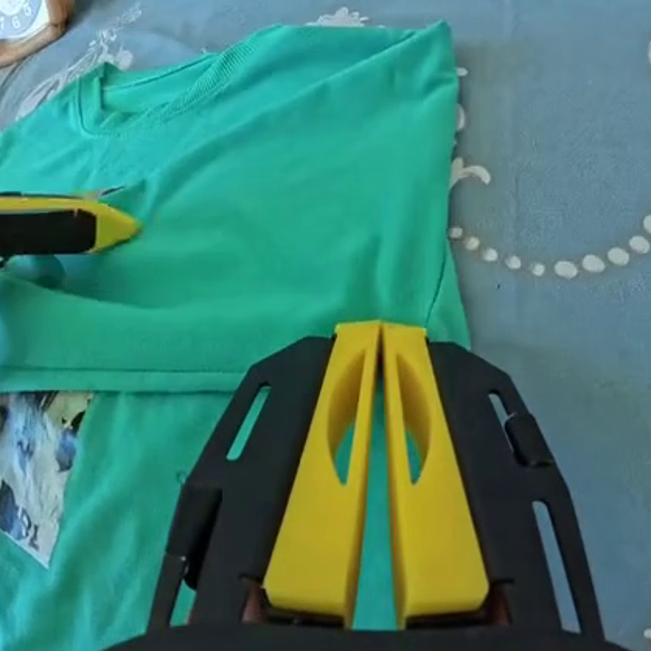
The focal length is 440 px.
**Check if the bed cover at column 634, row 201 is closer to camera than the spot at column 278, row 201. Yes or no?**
yes

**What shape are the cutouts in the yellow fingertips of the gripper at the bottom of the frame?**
They're elongated, rounded cutouts, like half ovals.

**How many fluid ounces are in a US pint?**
There are 16 US fluid ounces in a US pint.

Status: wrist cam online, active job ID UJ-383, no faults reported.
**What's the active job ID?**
The active job ID is UJ-383.

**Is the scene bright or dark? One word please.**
Bright

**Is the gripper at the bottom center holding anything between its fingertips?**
No, its tips are together with nothing visible held between them.

